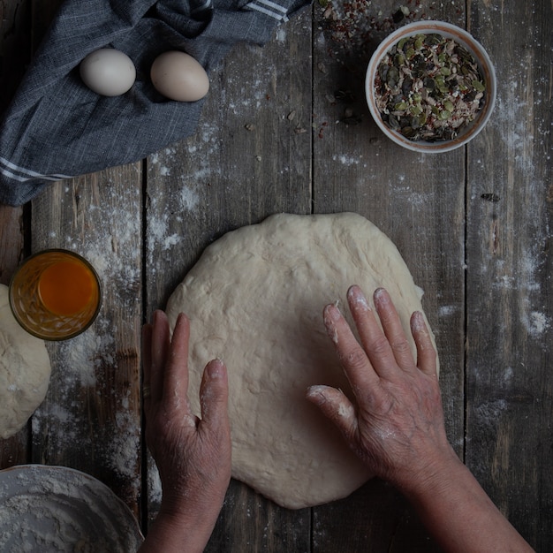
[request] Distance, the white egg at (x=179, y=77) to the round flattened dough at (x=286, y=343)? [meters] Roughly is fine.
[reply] around 0.26 meters
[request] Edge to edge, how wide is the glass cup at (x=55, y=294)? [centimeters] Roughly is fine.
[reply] around 8 centimeters
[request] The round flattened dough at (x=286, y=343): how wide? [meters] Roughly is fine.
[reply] around 0.27 meters
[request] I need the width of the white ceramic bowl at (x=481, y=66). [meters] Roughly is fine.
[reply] around 0.12 meters
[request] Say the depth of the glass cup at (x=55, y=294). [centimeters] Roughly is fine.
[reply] around 83 centimeters
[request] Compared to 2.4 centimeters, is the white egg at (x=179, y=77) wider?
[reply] yes
